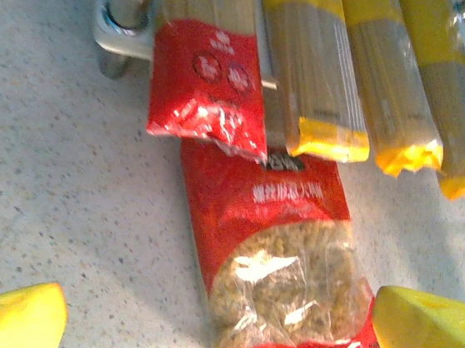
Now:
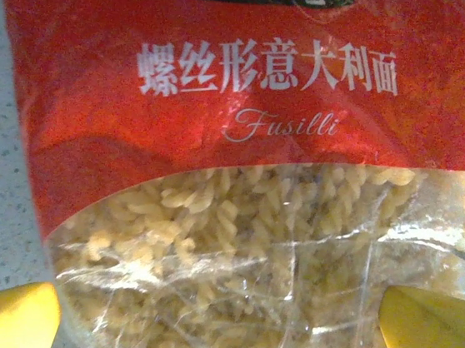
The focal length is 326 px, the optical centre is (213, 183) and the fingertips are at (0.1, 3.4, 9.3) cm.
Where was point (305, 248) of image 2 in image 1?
[306, 252]
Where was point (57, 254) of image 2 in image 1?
[228, 265]
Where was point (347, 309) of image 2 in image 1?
[322, 275]
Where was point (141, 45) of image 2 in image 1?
[253, 185]
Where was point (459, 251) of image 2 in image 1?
[349, 249]
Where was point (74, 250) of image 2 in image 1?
[234, 262]
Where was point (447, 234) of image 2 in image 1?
[345, 243]
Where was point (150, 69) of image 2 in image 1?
[257, 193]
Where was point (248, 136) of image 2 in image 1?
[285, 214]
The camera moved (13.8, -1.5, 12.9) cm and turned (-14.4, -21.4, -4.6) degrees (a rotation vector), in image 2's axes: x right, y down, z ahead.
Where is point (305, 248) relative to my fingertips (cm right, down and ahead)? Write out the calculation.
Match in image 1: (306, 252)
Lens distortion: small
Corrected for the turn = (306, 252) rotated by (14.4, 21.4, 4.6) degrees = (453, 187)
Shift in x = 453 - 305 = 148 px
Pixels from centre = 453 - 213 = 240 px
Depth = (focal length × move right - pixels from centre × move ahead) / shift = (326 × 13.8 - 240 × 12.9) / 148 = (4498.8 - 3096) / 148 = 1402.8 / 148 = 9.5 cm
Right of the camera = (x - centre x) × depth / focal length = (305 - 213) × 9.5 / 326 = 2.7 cm
Down from the camera = (y - centre y) × depth / focal length = (248 - 183) × 9.5 / 326 = 1.9 cm
Offset = (right, down, depth) - fingertips = (2.7, 1.9, 9.5) - (0.1, 3.4, 9.3) = (2.6, -1.5, 0.2) cm
Between the fingers? maybe
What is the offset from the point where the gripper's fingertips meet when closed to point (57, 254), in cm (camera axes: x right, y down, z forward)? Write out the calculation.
Match in image 1: (228, 265)
Lens distortion: small
Corrected for the turn = (228, 265) rotated by (14.4, 21.4, 4.6) degrees = (352, 190)
Shift in x = 352 - 57 = 295 px
Pixels from centre = 352 - 213 = 139 px
Depth = (focal length × move right - pixels from centre × move ahead) / shift = (326 × 13.8 - 139 × 12.9) / 295 = (4498.8 - 1793.1) / 295 = 2705.7 / 295 = 9.2 cm
Right of the camera = (x - centre x) × depth / focal length = (57 - 213) × 9.2 / 326 = -4.4 cm
Down from the camera = (y - centre y) × depth / focal length = (254 - 183) × 9.2 / 326 = 2.0 cm
Offset = (right, down, depth) - fingertips = (-4.4, 2.0, 9.2) - (0.1, 3.4, 9.3) = (-4.5, -1.4, -0.1) cm
Between the fingers? maybe
